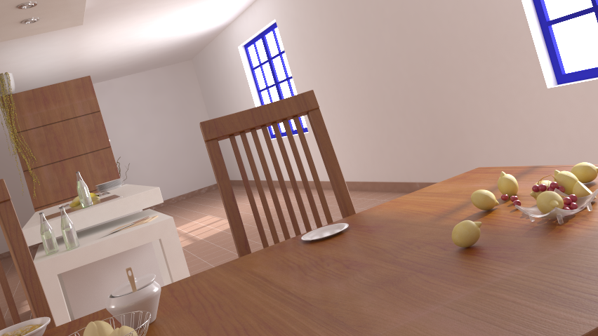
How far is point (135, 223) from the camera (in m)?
3.60
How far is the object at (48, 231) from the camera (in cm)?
337.3
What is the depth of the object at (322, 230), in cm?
136.6
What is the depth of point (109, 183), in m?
5.64
